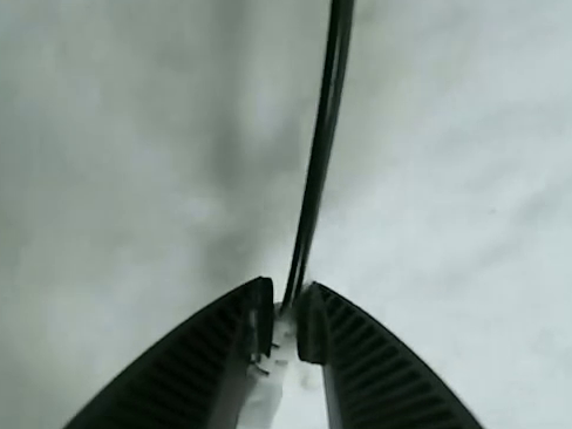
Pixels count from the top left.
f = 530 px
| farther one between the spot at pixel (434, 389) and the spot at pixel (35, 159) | spot at pixel (35, 159) |
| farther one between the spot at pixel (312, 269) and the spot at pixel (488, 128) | spot at pixel (312, 269) |
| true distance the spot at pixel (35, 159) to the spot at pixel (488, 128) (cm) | 12.8 |
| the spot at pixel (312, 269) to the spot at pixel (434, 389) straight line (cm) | 7.7 |
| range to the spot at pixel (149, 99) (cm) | 14.7 |
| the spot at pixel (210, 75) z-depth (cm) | 14.4 |
